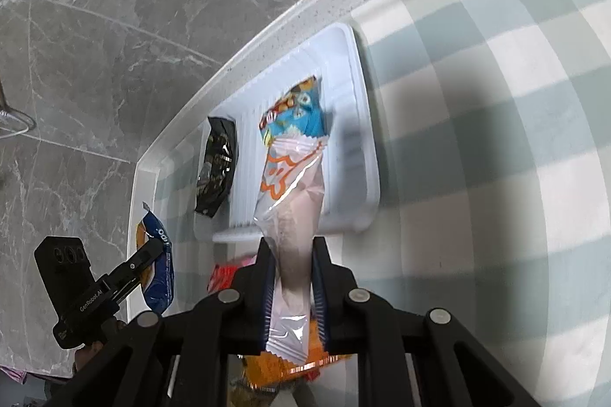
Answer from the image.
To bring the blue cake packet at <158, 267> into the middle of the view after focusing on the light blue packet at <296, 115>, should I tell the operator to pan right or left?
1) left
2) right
1

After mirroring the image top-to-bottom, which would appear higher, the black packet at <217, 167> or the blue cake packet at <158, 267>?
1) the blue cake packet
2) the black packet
1

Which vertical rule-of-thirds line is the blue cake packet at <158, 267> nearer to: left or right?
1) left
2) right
1

